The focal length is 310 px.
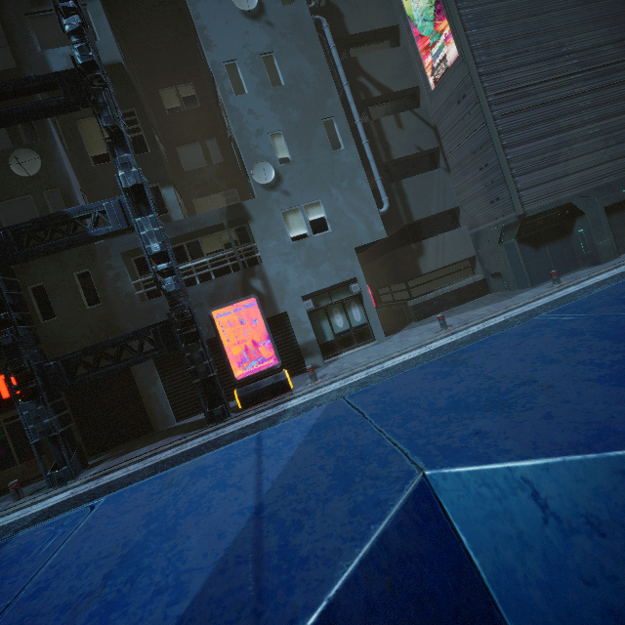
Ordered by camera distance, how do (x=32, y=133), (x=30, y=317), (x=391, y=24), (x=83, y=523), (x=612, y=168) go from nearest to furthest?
(x=83, y=523) → (x=30, y=317) → (x=32, y=133) → (x=612, y=168) → (x=391, y=24)

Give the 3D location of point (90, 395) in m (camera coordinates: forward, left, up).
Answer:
(10.99, 7.81, -2.90)

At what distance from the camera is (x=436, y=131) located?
14.9 m

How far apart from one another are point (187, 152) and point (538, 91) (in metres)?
15.9

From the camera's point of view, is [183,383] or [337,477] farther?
[183,383]

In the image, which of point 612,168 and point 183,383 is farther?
point 612,168

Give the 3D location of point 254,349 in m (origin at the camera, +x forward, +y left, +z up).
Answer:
(11.96, 2.22, -1.40)

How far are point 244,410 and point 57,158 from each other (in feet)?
35.7

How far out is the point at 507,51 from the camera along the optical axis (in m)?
12.3

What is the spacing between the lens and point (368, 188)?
12.8 metres

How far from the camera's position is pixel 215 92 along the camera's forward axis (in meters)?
13.6

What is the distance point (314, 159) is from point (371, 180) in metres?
5.12

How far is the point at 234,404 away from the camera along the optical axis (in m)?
11.1

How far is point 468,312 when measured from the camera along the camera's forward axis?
1275 cm

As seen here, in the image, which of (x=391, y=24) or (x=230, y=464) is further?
(x=391, y=24)

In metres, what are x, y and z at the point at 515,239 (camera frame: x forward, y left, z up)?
(13.01, -8.43, 3.03)

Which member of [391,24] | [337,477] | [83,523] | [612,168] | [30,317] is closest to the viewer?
[337,477]

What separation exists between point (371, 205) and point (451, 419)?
1272 cm

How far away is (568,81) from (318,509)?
18629 mm

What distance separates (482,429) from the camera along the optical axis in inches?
39.6

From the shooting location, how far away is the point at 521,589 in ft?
2.38

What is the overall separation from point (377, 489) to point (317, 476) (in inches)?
9.8

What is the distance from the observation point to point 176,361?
37.7ft
